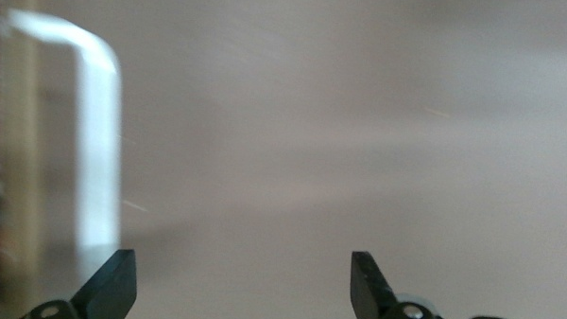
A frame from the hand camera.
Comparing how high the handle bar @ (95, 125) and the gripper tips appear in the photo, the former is higher.
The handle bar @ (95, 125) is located 191 mm from the end effector's fingertips.
